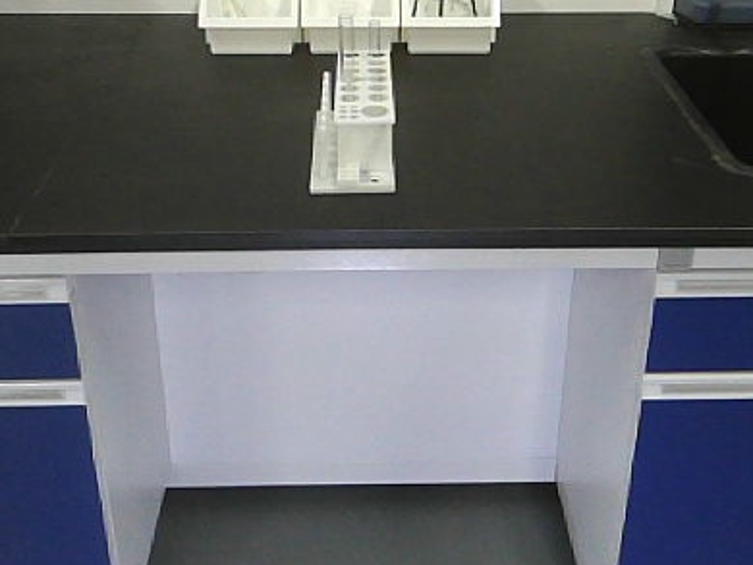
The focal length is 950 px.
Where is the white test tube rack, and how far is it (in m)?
(354, 132), 1.097 m
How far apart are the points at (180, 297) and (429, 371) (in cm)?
42.3
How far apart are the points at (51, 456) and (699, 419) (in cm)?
81.1
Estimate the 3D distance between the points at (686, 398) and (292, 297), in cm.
62.0
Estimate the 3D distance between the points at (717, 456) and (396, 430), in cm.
59.6
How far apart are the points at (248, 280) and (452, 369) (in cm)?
36.9
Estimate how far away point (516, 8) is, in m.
1.678
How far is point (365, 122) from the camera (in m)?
1.090
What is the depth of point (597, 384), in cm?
135.8
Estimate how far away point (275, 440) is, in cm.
162.8
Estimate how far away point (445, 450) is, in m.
1.641
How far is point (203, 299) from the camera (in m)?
1.491
